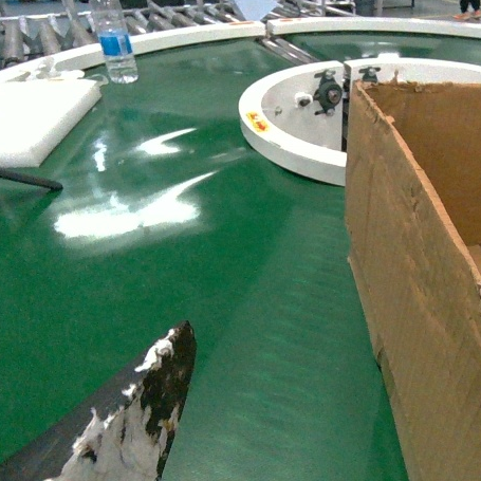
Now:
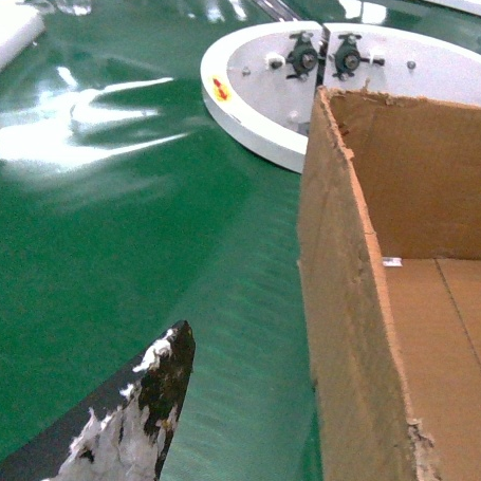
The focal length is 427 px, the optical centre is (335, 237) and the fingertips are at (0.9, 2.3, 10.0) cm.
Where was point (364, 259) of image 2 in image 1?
[417, 192]
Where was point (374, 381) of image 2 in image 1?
[441, 285]
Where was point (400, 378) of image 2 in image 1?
[465, 259]
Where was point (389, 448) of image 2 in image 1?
[463, 329]
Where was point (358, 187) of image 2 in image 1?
[403, 141]
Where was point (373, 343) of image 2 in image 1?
[435, 252]
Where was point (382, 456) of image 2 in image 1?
[458, 342]
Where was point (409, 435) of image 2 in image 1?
out of view
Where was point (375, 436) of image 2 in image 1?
[449, 334]
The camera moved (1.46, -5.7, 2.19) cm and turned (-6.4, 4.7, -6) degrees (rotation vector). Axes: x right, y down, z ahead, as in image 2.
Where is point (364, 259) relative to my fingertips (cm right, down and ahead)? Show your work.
Same point in image 1: (417, 192)
Lens distortion: small
With the camera's turn undone = (417, 192) rotated by (6.4, -4.7, 6) degrees = (389, 151)
Shift in y = 151 - 259 = -108 px
Pixels from centre = 151 - 237 = -86 px
Depth = (focal length * move down - pixels from centre * move ahead) / shift = (427 * (-5.7) - (-86) * 2.19) / (-108) = (-2433.9 - (-188.34)) / (-108) = -2245.56 / (-108) = 20.8 cm
Right of the camera = (x - centre x) * depth / focal length = (364 - 335) * 20.8 / 427 = 1.4 cm
Down from the camera = (y - centre y) * depth / focal length = (259 - 237) * 20.8 / 427 = 1.1 cm
From the fingertips = (right, down, depth) - fingertips = (1.4, 1.1, 20.8) - (0.9, 2.3, 10.0) = (0.5, -1.2, 10.8) cm
Between the fingers? no
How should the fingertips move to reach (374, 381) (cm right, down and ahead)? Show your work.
Same point in image 1: (441, 285)
Lens distortion: small
With the camera's turn undone = (441, 285) rotated by (6.4, -4.7, 6) degrees = (401, 246)
Shift in y = 246 - 381 = -135 px
Pixels from centre = 246 - 237 = 9 px
Depth = (focal length * move down - pixels from centre * move ahead) / shift = (427 * (-5.7) - 9 * 2.19) / (-135) = (-2433.9 - 19.71) / (-135) = -2453.61 / (-135) = 18.2 cm
Right of the camera = (x - centre x) * depth / focal length = (374 - 335) * 18.2 / 427 = 1.7 cm
Down from the camera = (y - centre y) * depth / focal length = (381 - 237) * 18.2 / 427 = 6.1 cm
From the fingertips = (right, down, depth) - fingertips = (1.7, 6.1, 18.2) - (0.9, 2.3, 10.0) = (0.8, 3.8, 8.2) cm
Between the fingers? no
